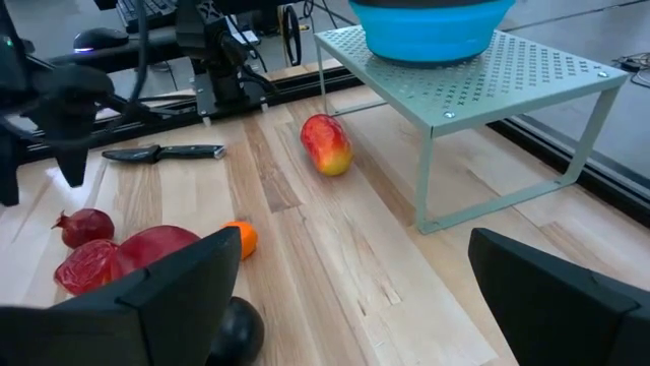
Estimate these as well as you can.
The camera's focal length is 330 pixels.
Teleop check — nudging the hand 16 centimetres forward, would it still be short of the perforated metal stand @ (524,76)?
Yep.
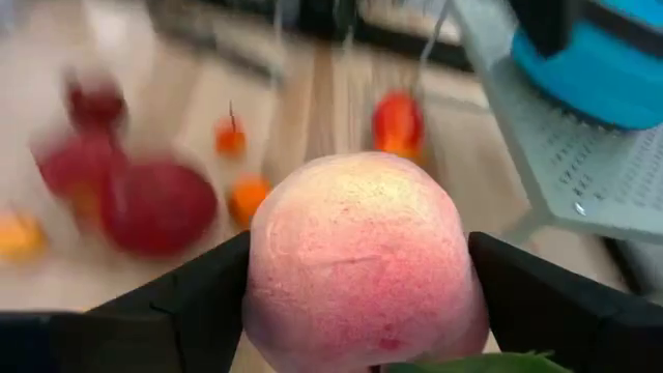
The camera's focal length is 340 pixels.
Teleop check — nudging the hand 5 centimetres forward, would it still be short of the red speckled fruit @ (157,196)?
Yep.
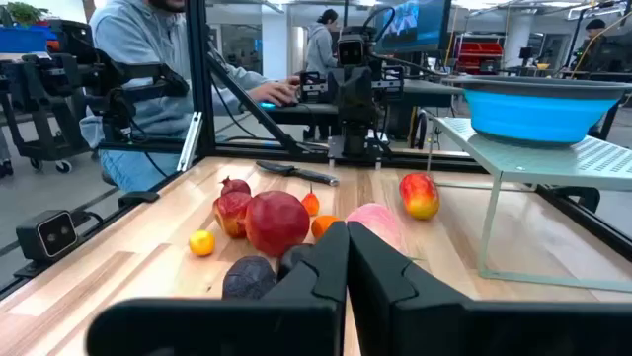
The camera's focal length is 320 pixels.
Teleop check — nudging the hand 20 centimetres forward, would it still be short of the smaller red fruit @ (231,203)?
Yep.
